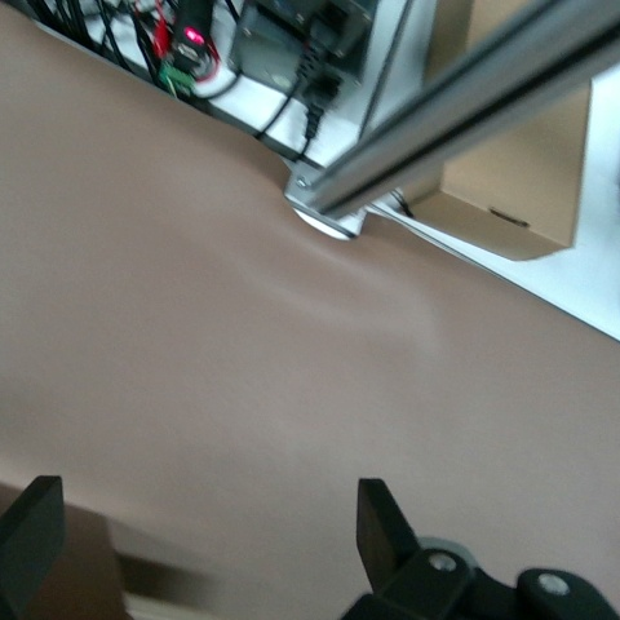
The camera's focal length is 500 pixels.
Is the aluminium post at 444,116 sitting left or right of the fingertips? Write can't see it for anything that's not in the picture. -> Right.
